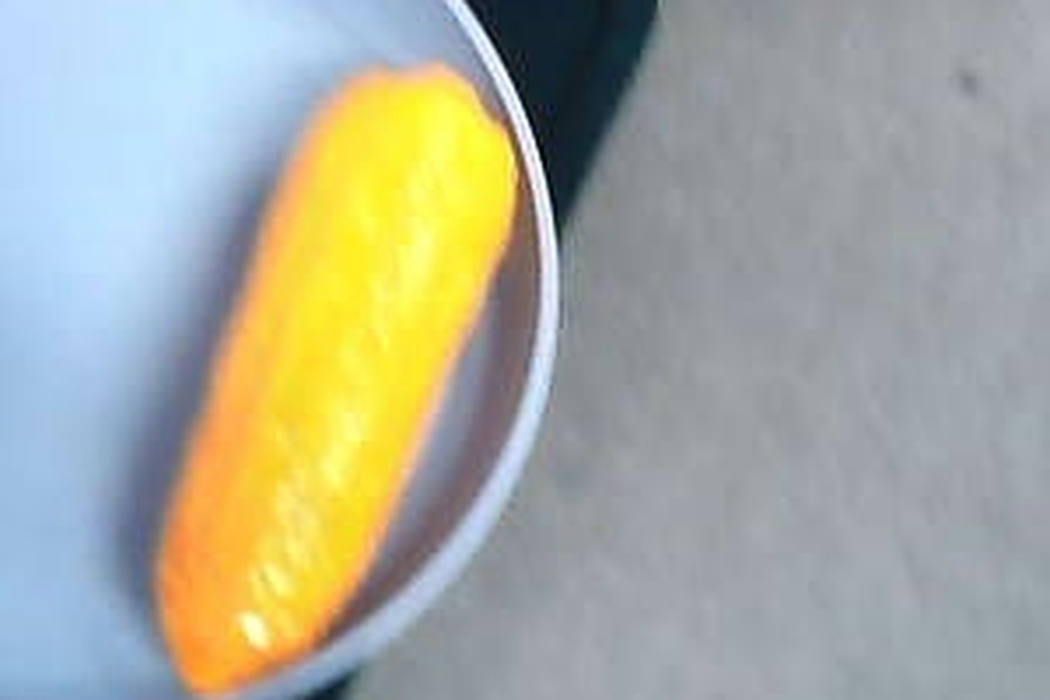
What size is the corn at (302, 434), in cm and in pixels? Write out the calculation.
True span ≈ 14.6 cm
Edges: (198, 690), (451, 71)
Span in the image = √((451 - 198)² + (690 - 71)²) = 669 px
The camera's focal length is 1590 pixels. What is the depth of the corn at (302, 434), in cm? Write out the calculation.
Depth = focal length × true span / span in the image = 1590 × 14.6 / 669 = 34.7 cm
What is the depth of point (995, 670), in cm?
39.5
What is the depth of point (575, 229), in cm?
39.0
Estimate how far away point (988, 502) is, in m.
0.400
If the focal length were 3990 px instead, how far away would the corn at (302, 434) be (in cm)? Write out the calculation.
Depth = focal length × true span / span in the image = 3990 × 14.6 / 669 = 87.1 cm
